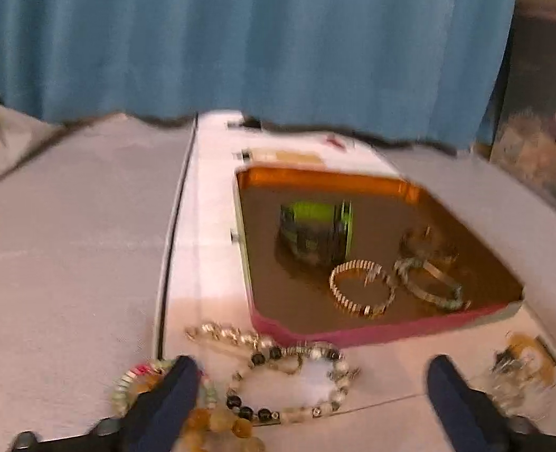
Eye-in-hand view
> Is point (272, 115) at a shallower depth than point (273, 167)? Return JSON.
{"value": false}
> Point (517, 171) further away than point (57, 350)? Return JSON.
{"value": true}
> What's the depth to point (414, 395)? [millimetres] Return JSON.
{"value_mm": 165}
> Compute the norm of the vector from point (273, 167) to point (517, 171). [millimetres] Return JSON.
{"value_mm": 593}
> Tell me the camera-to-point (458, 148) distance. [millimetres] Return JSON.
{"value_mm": 644}
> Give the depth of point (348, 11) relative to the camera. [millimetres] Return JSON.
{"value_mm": 465}
